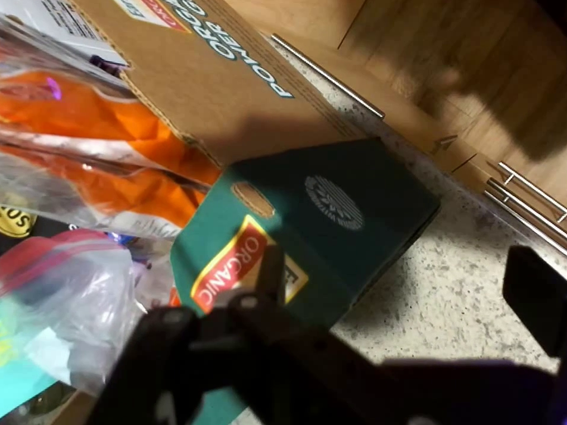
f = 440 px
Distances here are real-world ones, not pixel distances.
Operator: How far off is the spot at (558, 212) from the spot at (143, 192)?
Robot: 92.4 centimeters
Operator: Let me know the depth of the spot at (18, 66).
Robot: 22.8 centimeters
Operator: Work out how much farther the spot at (191, 196) lies from the camera than the spot at (143, 192) does.
Robot: 4.2 centimeters
